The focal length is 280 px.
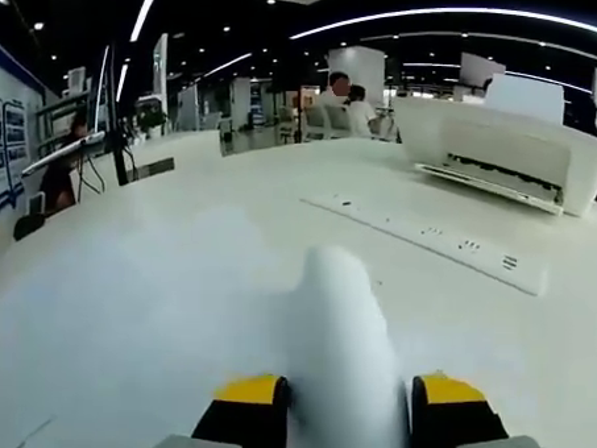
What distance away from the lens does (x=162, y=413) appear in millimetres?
99

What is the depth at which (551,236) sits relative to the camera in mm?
227

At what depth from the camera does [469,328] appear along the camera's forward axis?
132 millimetres

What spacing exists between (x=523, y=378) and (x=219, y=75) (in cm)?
581.0

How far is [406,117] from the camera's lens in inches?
19.29

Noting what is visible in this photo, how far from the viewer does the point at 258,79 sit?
4.78 metres

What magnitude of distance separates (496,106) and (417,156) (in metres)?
0.30

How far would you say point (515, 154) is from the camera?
363mm

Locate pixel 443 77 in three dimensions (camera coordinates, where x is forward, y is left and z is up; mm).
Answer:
(4276, -2605, 2945)

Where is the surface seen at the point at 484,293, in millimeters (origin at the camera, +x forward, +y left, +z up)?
(159, -129, -47)

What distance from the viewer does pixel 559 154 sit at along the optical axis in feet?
0.94

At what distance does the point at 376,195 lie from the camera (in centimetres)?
35.7

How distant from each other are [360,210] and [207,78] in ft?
18.54

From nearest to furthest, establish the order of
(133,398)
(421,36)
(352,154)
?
(133,398) < (352,154) < (421,36)

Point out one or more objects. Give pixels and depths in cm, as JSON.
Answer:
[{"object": "white office table", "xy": [125, 315], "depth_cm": 16.6}]

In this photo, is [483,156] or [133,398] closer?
[133,398]

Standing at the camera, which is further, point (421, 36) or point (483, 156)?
point (421, 36)

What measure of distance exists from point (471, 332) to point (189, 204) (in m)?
0.37
